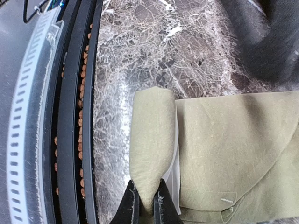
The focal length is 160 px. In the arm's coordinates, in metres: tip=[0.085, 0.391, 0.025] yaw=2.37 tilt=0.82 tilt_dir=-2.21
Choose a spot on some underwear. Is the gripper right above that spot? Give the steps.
Underwear: pixel (224, 140)
Going straight down, the gripper lands at: (145, 193)
Offset right in the picture ≈ 0.055 m
Offset up in the picture ≈ 0.032 m
Picture right, in the arm's axes = (cos(yaw), sin(yaw)) = (cos(2.37), sin(2.37)) = (-0.717, 0.697)
Picture up, in the arm's axes = (-sin(yaw), cos(yaw)) = (-0.697, -0.717)
Move = offset right × picture right + offset up × picture up = 0.055 × (-0.717, 0.697) + 0.032 × (-0.697, -0.717) = (-0.062, 0.015) m
Target = tip + move = (0.085, 0.391) + (-0.062, 0.015) = (0.023, 0.406) m
Distance to move = √((-0.062)² + 0.015²) = 0.064 m
Lined up (within 0.02 m)? 0.064 ≥ 0.02, so no
